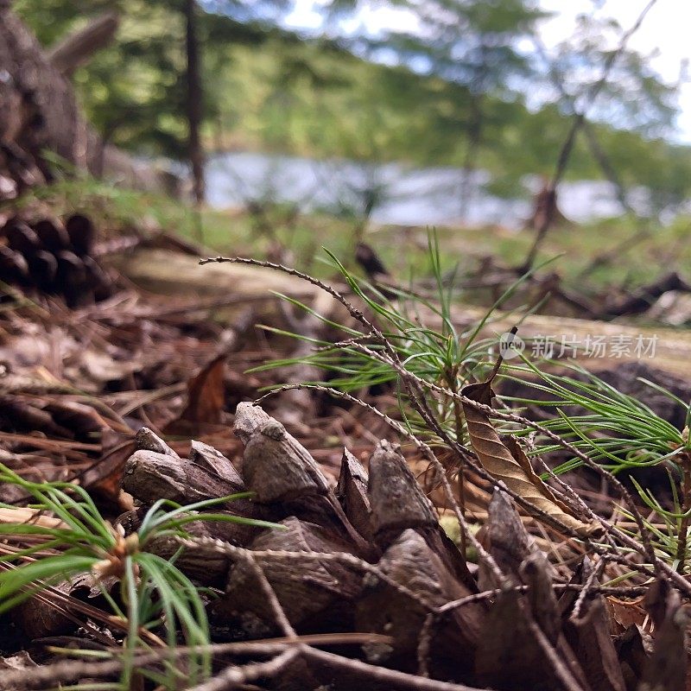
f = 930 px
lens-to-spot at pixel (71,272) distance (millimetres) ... 362
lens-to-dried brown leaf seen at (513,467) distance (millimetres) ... 246
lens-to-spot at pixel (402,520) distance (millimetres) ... 233
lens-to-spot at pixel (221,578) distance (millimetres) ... 234
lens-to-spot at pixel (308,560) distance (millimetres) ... 232
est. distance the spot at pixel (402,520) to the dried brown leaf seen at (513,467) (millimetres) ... 35
